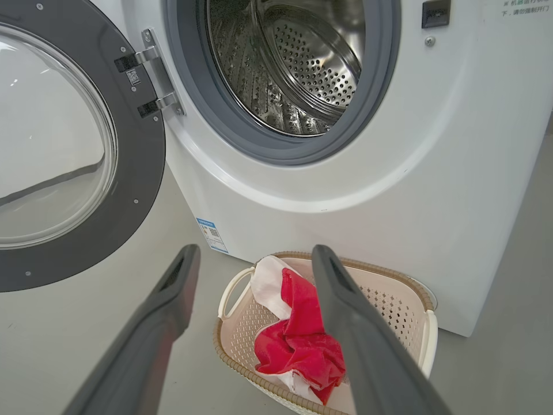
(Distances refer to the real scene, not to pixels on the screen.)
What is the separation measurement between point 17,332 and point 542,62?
47.04 inches

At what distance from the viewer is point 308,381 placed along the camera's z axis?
0.362 m

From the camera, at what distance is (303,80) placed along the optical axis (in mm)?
779

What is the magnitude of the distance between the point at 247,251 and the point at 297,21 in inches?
22.40

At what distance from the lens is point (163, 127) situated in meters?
0.521

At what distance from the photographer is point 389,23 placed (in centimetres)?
30.5

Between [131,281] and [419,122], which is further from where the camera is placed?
[131,281]

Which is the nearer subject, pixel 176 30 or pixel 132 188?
pixel 176 30

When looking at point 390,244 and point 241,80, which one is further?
point 241,80

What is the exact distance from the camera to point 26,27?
0.356 m

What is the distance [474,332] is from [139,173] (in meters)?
0.666

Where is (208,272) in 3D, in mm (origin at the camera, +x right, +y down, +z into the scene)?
(-190, 182, 759)

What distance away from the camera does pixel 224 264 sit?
2.534 ft

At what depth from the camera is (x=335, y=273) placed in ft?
0.310

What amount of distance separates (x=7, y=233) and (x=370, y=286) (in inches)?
23.67

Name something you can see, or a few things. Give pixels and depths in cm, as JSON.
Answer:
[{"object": "red garment", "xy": [299, 346], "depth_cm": 41.1}, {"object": "basket", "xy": [420, 322], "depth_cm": 41.6}]

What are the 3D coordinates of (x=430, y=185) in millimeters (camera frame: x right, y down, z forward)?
(183, -26, 360)

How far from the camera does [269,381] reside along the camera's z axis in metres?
0.363
